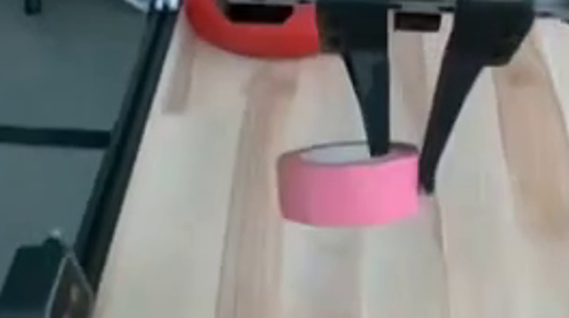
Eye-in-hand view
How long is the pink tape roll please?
Approx. 5.5 cm

